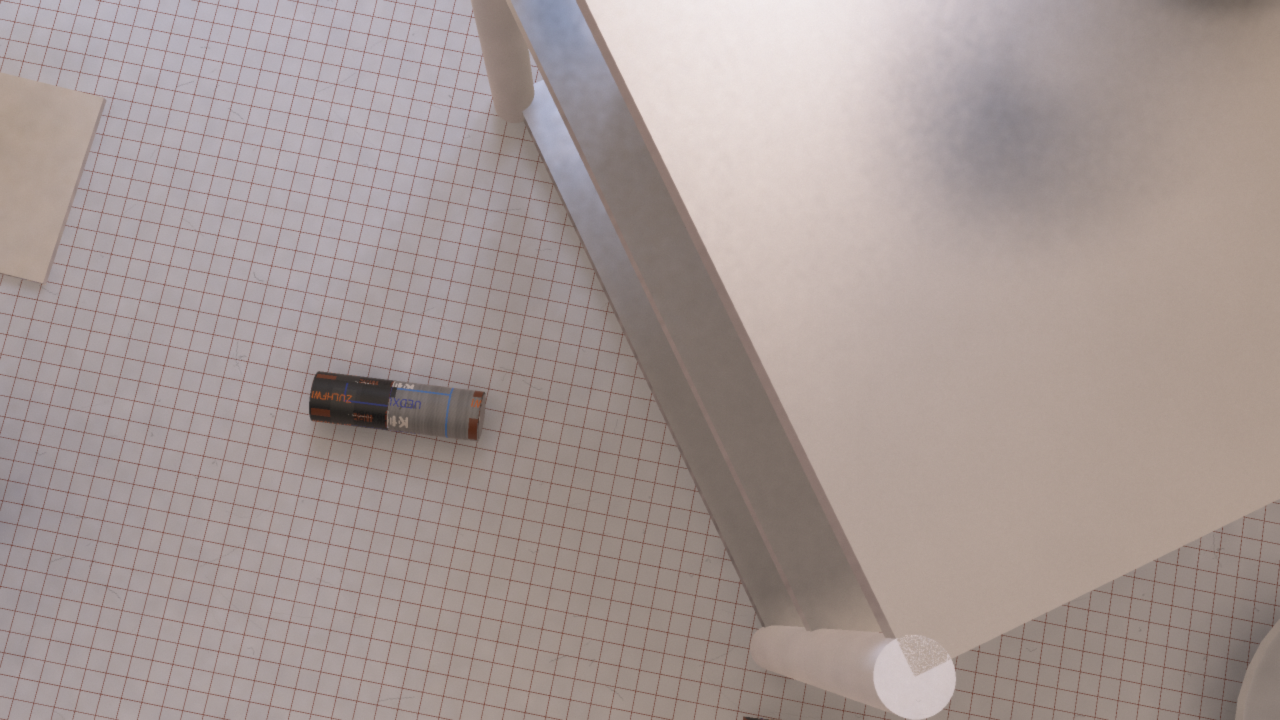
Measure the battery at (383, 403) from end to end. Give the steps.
True size ≈ 7.1 cm
Edges: (310, 395), (483, 416)
Apparent size = √((483 − 310)² + (416 − 395)²) = 174 px
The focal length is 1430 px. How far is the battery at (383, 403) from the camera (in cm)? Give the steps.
Distance = focal length × true size / apparent size = 1430 × 7.1 / 174 = 58.4 cm
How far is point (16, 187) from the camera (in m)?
0.615
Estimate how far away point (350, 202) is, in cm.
62.0
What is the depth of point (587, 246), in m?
0.606
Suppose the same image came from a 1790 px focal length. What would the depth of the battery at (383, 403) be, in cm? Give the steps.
Distance = focal length × true size / apparent size = 1790 × 7.1 / 174 = 73.0 cm
